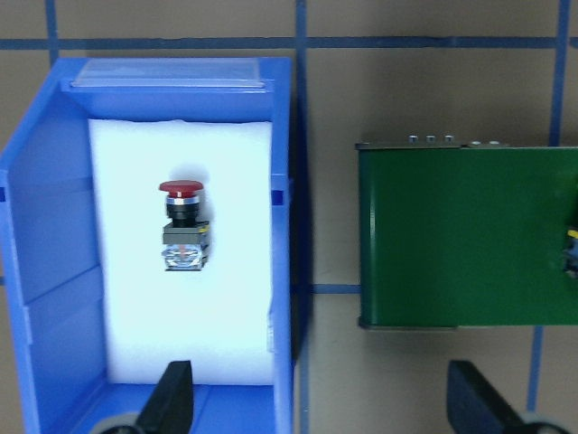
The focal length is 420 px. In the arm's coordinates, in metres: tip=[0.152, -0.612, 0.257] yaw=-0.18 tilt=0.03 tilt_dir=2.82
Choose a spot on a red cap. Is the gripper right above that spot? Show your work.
Red cap: pixel (183, 187)
Where the gripper would land: (314, 249)
Offset right in the image ≈ -0.116 m
Offset up in the image ≈ 0.064 m
Image right, in the arm's axes = (cos(yaw), sin(yaw)) = (cos(-0.18), sin(-0.18)) = (0.984, -0.179)
Image up, in the arm's axes = (-sin(yaw), cos(yaw)) = (0.179, 0.984)
Move = offset right × image right + offset up × image up = -0.116 × (0.984, -0.179) + 0.064 × (0.179, 0.984) = (-0.103, 0.084) m
New position = tip + move = (0.152, -0.612) + (-0.103, 0.084) = (0.049, -0.528) m
Distance to move = √((-0.103)² + 0.084²) = 0.133 m
Lined up (within 0.02 m)? 0.133 ≥ 0.02, so no
